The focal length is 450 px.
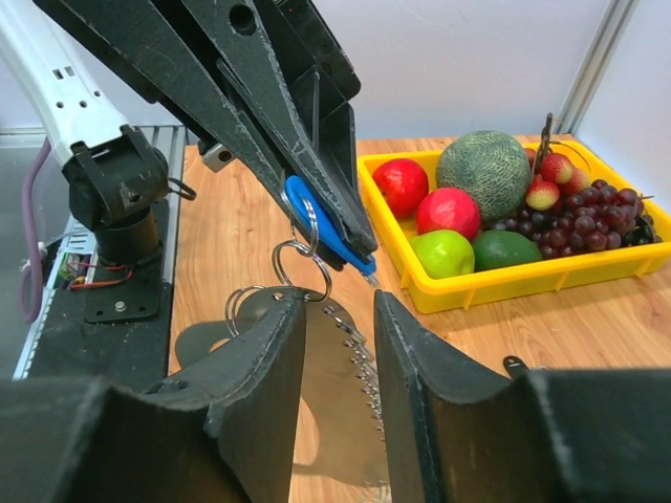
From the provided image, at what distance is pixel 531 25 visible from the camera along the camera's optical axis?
28.96 inches

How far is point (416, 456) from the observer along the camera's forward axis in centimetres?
7.5

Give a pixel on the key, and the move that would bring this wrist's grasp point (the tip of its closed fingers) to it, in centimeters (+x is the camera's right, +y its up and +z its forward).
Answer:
(324, 225), offset (0.0, 2.5, -1.0)

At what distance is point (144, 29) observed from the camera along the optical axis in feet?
0.46

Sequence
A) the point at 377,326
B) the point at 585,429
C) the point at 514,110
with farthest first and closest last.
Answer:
the point at 514,110 → the point at 377,326 → the point at 585,429

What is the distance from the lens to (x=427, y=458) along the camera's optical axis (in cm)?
6.7

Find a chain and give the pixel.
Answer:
[361,356]

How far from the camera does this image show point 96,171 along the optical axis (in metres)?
0.41

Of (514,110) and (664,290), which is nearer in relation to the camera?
(664,290)

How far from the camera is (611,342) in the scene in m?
0.49

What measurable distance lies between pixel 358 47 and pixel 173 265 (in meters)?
0.45

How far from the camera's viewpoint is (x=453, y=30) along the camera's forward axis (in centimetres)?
71.8

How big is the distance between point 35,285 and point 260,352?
48.0cm

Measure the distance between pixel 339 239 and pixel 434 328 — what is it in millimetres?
368

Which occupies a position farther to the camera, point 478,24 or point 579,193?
point 478,24

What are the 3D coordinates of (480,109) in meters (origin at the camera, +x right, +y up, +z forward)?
(0.270, 0.263, 0.825)

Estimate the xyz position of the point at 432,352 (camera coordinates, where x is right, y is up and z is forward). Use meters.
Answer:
(0.020, -0.020, 0.090)

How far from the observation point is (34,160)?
25.61 inches

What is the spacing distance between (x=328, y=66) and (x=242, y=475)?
0.16 meters
